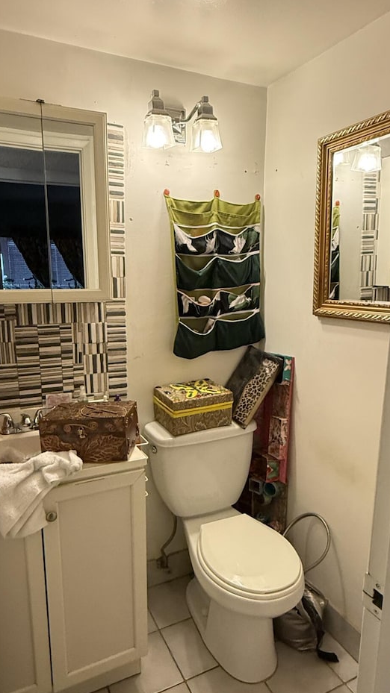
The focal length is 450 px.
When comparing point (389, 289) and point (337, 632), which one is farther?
point (337, 632)

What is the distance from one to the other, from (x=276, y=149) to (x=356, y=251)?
2.15ft

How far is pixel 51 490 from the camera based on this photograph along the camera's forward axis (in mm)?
1337

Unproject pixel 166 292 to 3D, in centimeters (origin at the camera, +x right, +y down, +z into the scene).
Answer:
(-12, -23, 193)

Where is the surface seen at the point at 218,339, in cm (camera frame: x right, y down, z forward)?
(10, -3, 201)

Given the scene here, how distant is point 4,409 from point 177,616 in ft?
3.72

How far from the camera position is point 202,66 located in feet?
5.88

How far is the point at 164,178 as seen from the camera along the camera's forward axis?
1.86m

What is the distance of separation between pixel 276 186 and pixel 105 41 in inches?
33.3

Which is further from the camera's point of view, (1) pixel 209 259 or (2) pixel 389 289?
(1) pixel 209 259

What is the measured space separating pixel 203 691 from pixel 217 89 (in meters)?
2.30

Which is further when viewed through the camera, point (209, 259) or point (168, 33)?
point (209, 259)

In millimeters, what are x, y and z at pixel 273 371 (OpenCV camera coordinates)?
(338, 112, 1962)

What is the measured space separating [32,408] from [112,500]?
1.72 feet

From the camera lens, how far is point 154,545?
2.07 metres

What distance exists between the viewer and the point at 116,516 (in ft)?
4.78

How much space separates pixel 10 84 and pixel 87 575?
1.65 meters

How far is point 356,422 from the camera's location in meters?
1.67

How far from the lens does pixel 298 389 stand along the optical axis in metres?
1.95

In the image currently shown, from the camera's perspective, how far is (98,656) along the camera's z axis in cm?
149

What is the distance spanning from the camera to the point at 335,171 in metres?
1.67
